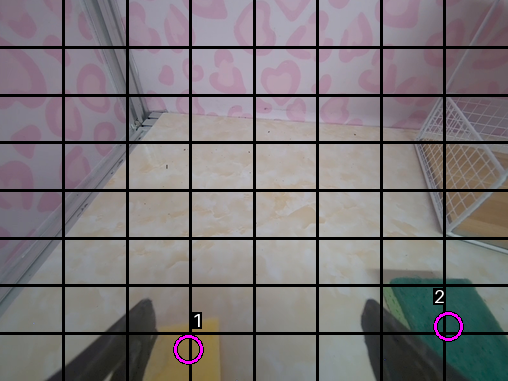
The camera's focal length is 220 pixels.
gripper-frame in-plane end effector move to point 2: 14.9 centimeters to the right, 7.3 centimeters down.
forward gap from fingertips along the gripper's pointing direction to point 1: 2.5 centimeters.
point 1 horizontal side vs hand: Left.
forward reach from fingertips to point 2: 3.9 centimeters.
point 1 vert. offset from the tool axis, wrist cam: 7.2 centimeters down.
